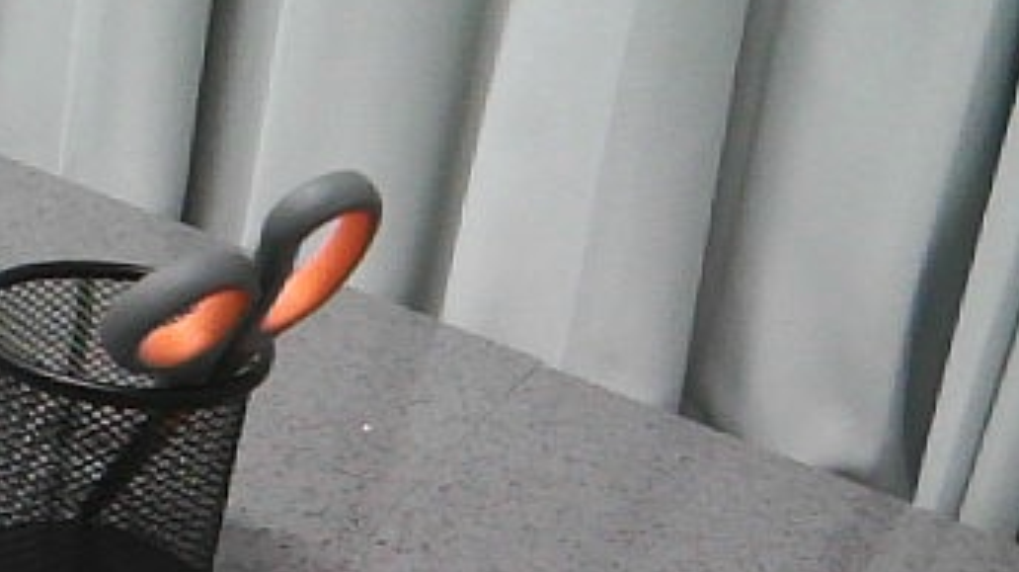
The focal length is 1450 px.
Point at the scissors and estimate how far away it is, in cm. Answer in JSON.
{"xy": [194, 318], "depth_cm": 36.7}
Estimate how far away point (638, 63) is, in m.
0.65
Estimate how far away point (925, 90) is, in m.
0.64
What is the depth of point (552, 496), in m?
0.59
